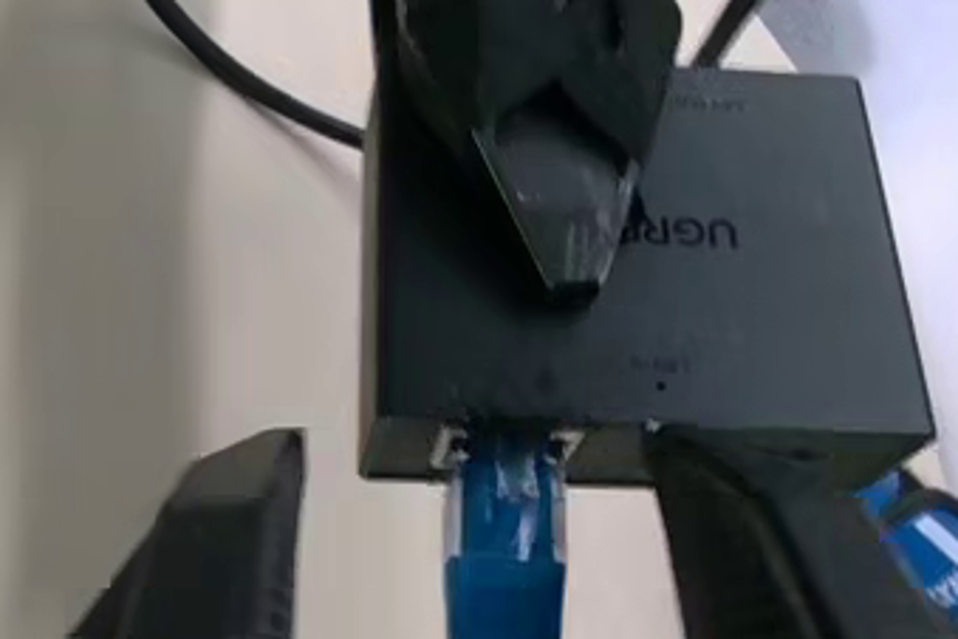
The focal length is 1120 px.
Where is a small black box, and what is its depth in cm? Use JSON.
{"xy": [750, 326], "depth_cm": 11.2}
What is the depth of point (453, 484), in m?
0.11
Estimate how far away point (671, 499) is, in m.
0.09
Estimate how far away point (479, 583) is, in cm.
10.2
